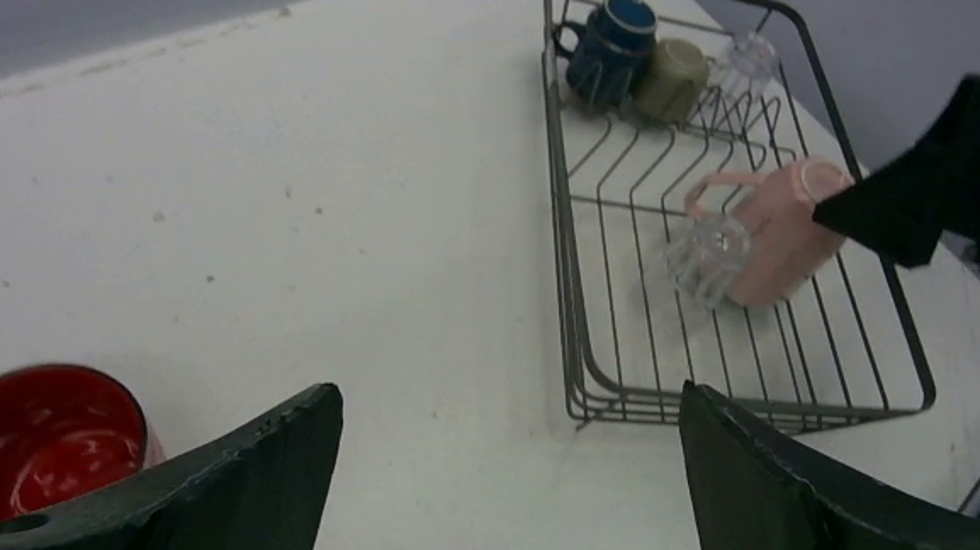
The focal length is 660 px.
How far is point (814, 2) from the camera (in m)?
0.724
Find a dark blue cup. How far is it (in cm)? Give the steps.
Pixel: (615, 43)
Opposite edges: (566, 77), (656, 25)
Span in pixels = sqrt((656 - 566)^2 + (77 - 25)^2) = 104 px
Actual span: about 9.2 cm
Distance from the camera = focal length * actual span / span in pixels = 660 * 9.2 / 104 = 58.4 cm
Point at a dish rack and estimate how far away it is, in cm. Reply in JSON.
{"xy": [826, 360], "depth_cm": 57.2}
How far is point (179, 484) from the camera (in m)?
0.086
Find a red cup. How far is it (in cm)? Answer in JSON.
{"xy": [72, 433], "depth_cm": 36.8}
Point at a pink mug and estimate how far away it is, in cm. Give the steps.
Pixel: (792, 246)
Opposite edges: (758, 174), (808, 275)
Span in pixels = sqrt((808 - 758)^2 + (275 - 174)^2) = 113 px
Actual span: about 8.5 cm
Distance from the camera = focal length * actual span / span in pixels = 660 * 8.5 / 113 = 49.6 cm
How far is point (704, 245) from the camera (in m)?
0.468
